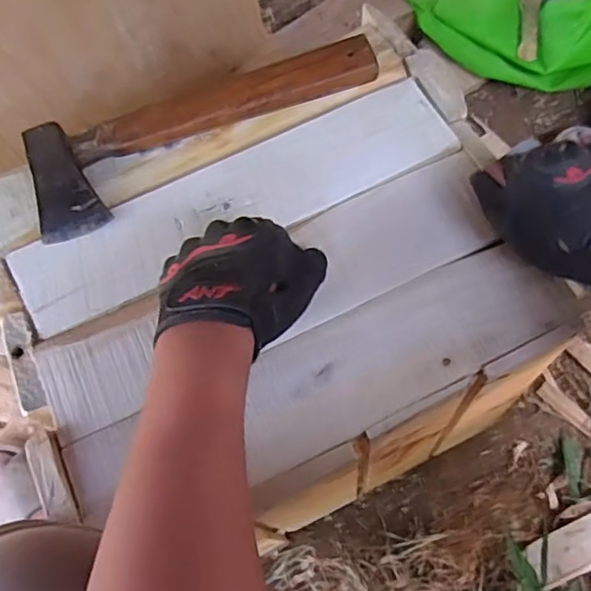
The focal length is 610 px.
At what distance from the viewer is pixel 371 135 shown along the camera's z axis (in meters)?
0.543

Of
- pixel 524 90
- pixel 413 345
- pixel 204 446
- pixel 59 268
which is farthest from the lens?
pixel 524 90

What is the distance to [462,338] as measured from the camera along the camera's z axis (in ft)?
1.525

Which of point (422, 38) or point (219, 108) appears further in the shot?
point (422, 38)

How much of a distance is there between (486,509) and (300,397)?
1.164 feet

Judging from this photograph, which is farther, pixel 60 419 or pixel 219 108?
pixel 219 108

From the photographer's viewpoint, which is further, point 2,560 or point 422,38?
point 422,38

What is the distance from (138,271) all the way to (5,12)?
325 millimetres

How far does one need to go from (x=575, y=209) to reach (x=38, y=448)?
16.62 inches

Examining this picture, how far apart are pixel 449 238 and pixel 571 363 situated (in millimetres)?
455

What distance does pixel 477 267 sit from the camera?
48.4cm

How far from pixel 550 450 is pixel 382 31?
1.861 feet

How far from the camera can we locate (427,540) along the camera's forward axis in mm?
701

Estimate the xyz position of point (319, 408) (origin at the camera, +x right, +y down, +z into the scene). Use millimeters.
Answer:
(19, 84, 455)

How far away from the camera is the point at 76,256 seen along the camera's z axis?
0.524 m

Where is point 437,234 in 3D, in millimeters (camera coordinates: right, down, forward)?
(118, -50, 495)

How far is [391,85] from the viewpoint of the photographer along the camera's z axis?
1.874 feet

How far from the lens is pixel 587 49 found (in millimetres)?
896

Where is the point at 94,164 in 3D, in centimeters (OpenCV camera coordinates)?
(-17.9, -11.7, 55.9)

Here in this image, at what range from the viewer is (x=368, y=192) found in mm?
518

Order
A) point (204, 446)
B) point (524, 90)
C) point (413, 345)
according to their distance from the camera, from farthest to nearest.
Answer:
point (524, 90) → point (413, 345) → point (204, 446)

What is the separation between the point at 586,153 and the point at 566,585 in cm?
53.7

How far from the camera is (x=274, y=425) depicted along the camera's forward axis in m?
0.451
